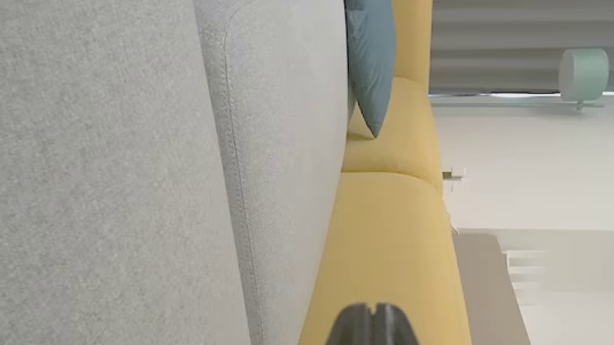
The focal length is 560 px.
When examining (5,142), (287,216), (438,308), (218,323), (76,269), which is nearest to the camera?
(5,142)

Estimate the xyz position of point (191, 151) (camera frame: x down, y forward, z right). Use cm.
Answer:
(-1.2, 36.8, -7.2)

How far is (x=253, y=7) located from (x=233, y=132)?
0.172 meters

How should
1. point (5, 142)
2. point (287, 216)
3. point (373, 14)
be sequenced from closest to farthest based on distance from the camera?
point (5, 142) < point (287, 216) < point (373, 14)

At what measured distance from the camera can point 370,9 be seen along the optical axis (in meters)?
1.717

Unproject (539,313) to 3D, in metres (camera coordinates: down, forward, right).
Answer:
(0.520, 1.968, 0.872)

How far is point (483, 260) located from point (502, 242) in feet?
0.769

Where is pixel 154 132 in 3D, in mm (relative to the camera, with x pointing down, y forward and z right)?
(-20, 311, -79)

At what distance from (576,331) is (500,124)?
1.633 metres

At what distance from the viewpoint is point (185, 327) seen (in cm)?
33.0

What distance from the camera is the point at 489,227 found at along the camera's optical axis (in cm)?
206.5

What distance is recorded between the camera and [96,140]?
253 millimetres

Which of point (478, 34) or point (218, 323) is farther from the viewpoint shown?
point (478, 34)

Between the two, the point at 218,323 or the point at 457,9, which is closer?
the point at 218,323

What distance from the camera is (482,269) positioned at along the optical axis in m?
1.806

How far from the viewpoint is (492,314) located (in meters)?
1.566

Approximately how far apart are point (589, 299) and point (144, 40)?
2.161 metres

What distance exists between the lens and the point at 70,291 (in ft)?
0.736

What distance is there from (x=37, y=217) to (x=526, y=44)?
12.833 ft

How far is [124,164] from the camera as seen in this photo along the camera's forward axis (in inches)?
10.85

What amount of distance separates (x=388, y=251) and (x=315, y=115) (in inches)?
18.82

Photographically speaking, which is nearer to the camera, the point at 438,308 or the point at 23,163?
the point at 23,163

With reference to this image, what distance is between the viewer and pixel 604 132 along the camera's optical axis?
3.065 meters
